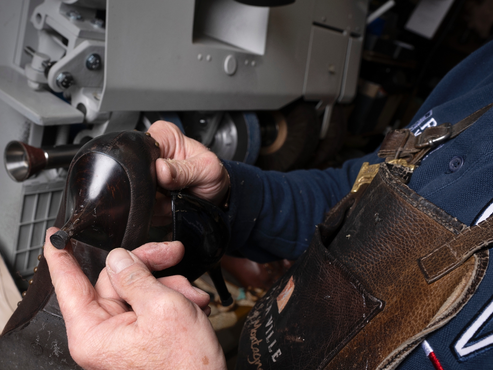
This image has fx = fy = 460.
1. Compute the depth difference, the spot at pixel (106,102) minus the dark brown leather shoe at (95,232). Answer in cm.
14.8 cm.
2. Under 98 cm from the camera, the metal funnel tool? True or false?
True.
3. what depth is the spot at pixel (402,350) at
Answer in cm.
28.8 cm.
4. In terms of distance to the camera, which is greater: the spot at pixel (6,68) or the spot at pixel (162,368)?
The spot at pixel (6,68).
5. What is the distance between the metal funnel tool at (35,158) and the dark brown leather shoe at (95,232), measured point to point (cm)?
17.5 cm.
